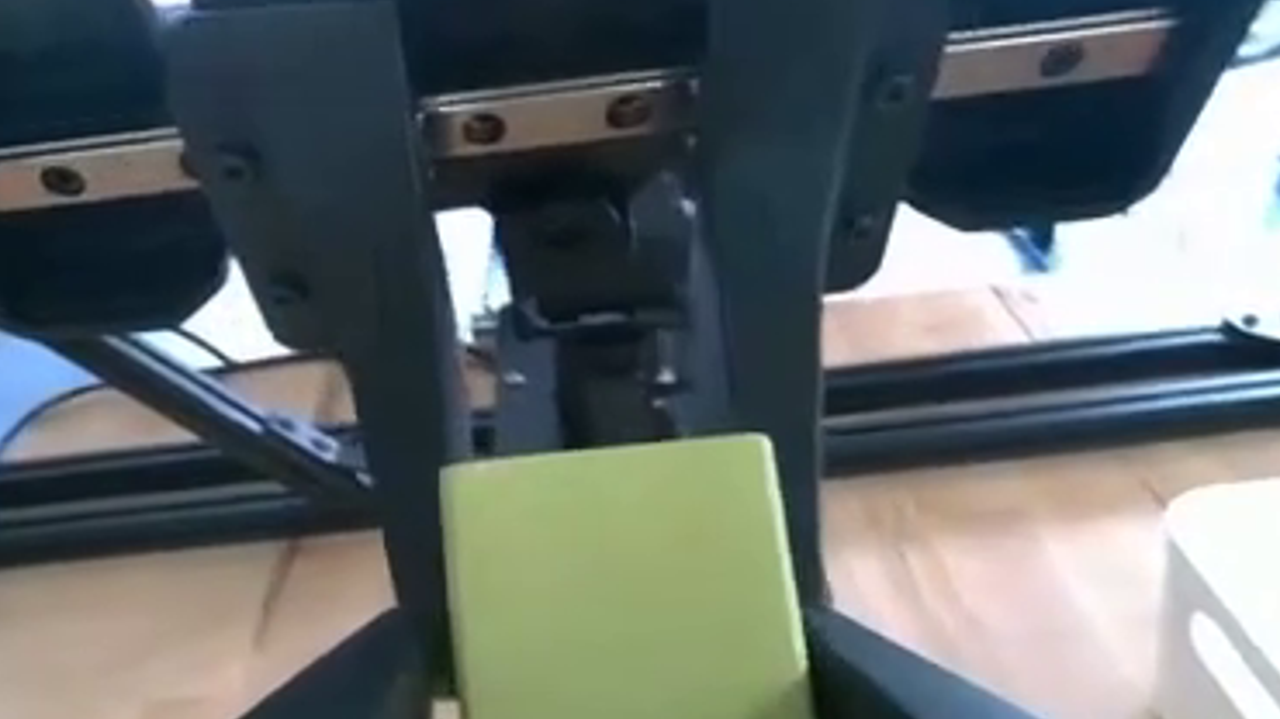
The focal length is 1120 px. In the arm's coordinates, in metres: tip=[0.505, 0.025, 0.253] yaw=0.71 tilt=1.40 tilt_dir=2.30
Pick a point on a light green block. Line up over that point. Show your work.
Light green block: pixel (620, 579)
Spot straight below the gripper: (624, 648)
Error right in the picture ≈ 0.000 m
Error up in the picture ≈ -0.004 m
Picture right, in the arm's axes = (cos(yaw), sin(yaw)) = (cos(0.71), sin(0.71)) = (0.758, 0.652)
Picture up, in the arm's axes = (-sin(yaw), cos(yaw)) = (-0.652, 0.758)
Move = error right · picture right + error up · picture up = 0.000 · (0.758, 0.652) + (-0.004) · (-0.652, 0.758) = (0.003, -0.003) m
Target = tip + move = (0.505, 0.025) + (0.003, -0.003) = (0.508, 0.022) m
Length of the move = √(0.003² + (-0.003)²) = 0.004 m
Already lined up (within 0.02 m)? 0.004 < 0.02, so yes
